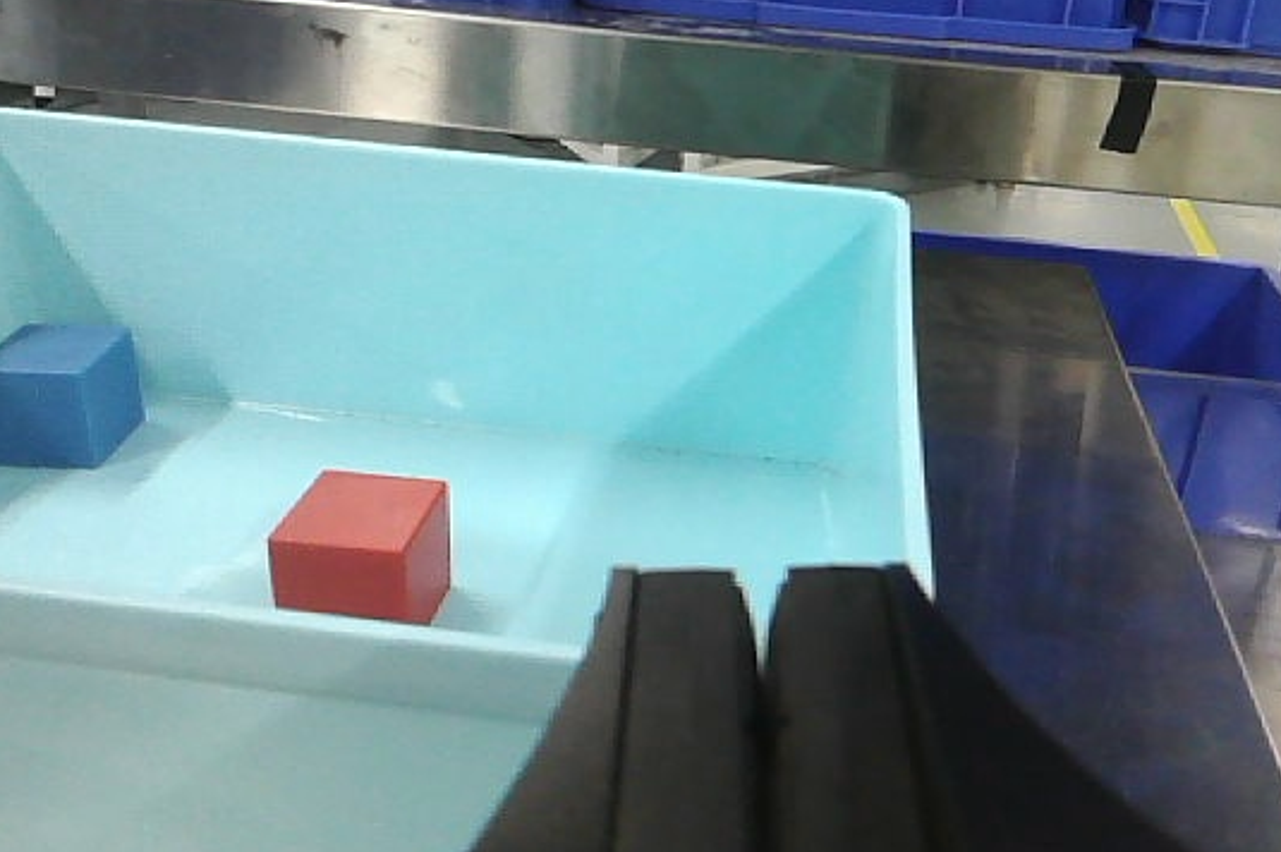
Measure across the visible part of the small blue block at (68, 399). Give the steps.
True size: about 4.7 cm
Opposite edges: (68, 324), (68, 467)
Apparent size = 467 - 324 = 143 px
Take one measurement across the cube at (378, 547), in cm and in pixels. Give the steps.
True size: about 4.9 cm
Opposite edges: (269, 537), (450, 554)
Apparent size = sqrt((450 - 269)^2 + (554 - 537)^2) = 182 px
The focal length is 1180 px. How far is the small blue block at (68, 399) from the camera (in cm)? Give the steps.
Depth = focal length * true size / apparent size = 1180 * 4.7 / 143 = 38.8 cm
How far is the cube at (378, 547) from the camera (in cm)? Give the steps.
Depth = focal length * true size / apparent size = 1180 * 4.9 / 182 = 31.8 cm
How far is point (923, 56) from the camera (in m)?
0.595
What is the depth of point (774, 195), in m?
0.379
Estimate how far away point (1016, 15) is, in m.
0.753
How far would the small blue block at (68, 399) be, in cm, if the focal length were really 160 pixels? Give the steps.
Depth = focal length * true size / apparent size = 160 * 4.7 / 143 = 5.3 cm
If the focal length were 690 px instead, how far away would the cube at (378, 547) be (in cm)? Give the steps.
Depth = focal length * true size / apparent size = 690 * 4.9 / 182 = 18.6 cm
